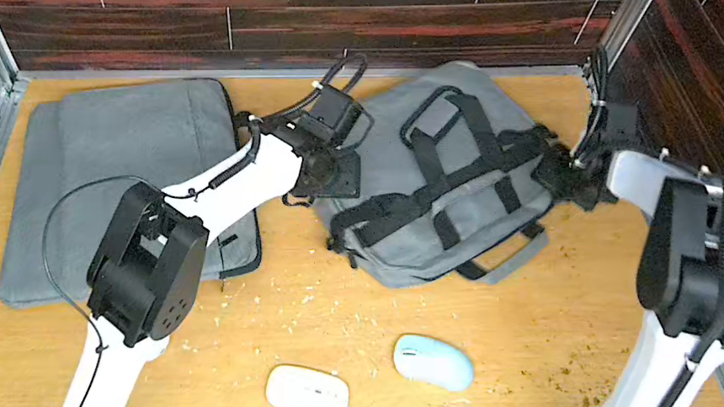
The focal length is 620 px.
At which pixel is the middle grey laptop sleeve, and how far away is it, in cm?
(141, 129), 104.3 cm
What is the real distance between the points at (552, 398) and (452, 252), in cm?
23.0
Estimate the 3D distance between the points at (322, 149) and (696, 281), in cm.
38.2
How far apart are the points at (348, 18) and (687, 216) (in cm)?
68.8
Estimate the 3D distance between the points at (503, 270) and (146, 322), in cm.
60.6
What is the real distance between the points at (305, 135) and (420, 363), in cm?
37.7
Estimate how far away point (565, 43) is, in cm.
121.2
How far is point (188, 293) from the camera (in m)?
0.584
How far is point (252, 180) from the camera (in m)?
0.642
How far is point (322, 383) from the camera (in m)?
0.844
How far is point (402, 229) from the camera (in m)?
0.943
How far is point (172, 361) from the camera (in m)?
0.870
